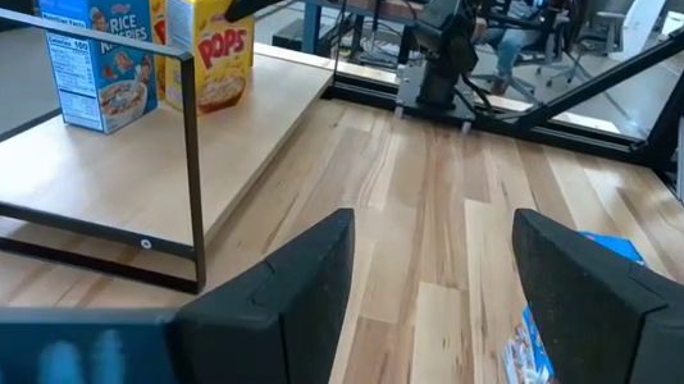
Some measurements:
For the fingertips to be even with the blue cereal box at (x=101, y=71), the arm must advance 0.253 m.
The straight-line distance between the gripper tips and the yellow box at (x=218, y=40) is 0.390 m.
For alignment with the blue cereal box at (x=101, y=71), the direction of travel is left.
